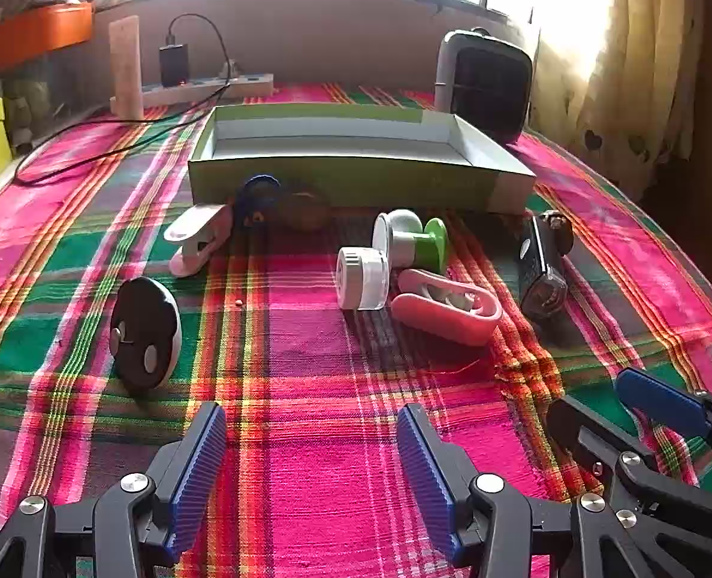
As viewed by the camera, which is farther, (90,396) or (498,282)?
(498,282)

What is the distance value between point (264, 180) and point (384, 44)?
1.963 ft

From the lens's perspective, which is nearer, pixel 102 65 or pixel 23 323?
pixel 23 323

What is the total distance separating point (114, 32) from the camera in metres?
0.296

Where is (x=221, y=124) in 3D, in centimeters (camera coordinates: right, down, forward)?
(-12.0, -15.5, 30.4)

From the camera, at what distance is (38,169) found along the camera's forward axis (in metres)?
0.269

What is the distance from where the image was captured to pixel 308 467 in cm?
10.9

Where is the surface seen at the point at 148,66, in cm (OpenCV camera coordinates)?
(-36.5, -42.6, 51.4)

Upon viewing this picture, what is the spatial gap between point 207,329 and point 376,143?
258mm

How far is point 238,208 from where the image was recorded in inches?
7.66

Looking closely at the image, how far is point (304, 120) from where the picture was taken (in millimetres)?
322

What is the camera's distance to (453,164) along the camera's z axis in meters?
0.225

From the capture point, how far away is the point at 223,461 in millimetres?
106

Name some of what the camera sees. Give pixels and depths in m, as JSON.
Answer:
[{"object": "empty open box", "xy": [360, 176], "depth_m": 0.220}]

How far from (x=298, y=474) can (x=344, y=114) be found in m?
0.316

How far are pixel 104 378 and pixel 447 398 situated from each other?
0.452ft

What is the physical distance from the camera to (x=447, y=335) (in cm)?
15.7

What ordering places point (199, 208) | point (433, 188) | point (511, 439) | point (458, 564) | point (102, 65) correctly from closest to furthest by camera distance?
point (458, 564) → point (511, 439) → point (199, 208) → point (433, 188) → point (102, 65)
